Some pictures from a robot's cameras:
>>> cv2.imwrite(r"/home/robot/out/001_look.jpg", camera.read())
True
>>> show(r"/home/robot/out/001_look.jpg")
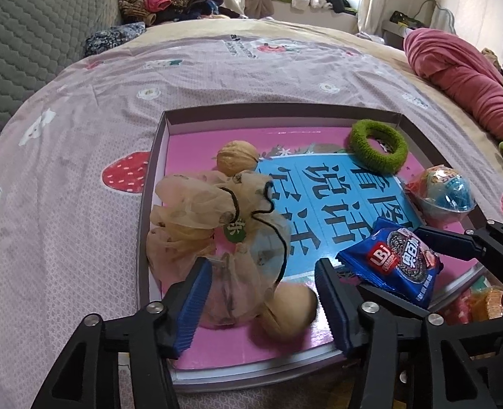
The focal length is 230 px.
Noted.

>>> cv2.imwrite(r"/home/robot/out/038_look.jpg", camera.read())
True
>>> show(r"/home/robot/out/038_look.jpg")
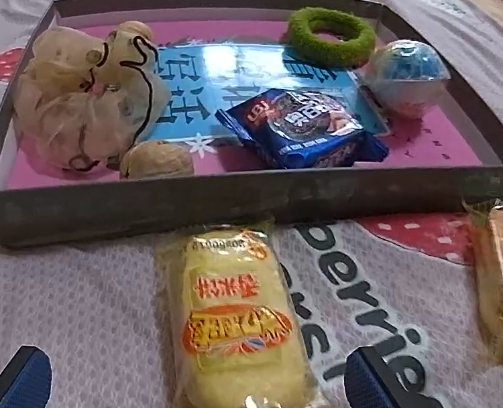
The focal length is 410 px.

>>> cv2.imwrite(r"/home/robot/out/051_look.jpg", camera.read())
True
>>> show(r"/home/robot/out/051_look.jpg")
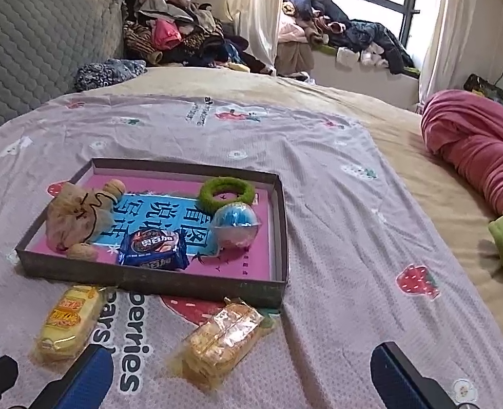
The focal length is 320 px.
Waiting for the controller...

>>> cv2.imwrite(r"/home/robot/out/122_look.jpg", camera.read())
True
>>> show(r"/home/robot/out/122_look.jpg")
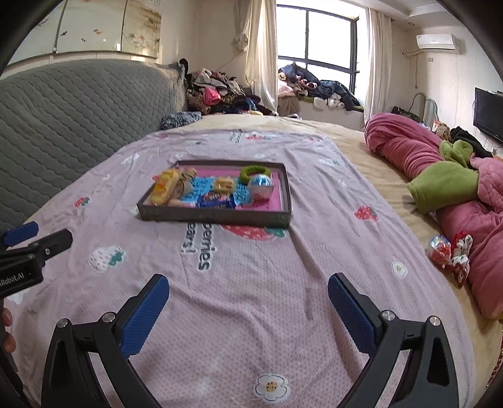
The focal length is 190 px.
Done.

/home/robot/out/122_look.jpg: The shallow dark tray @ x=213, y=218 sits 14 inches from the camera.
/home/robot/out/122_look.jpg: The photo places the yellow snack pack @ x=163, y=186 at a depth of 14 inches.
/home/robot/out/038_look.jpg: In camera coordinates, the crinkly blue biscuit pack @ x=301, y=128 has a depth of 8 inches.
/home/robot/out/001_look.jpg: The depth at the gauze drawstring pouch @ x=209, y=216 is 5 inches.
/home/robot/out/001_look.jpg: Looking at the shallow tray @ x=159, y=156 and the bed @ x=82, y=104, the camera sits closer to the shallow tray.
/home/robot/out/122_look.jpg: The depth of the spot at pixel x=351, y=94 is 89 inches.
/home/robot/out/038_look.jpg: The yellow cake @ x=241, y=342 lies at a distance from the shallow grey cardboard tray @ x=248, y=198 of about 3 inches.
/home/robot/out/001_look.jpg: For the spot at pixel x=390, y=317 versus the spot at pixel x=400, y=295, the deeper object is the spot at pixel x=400, y=295.
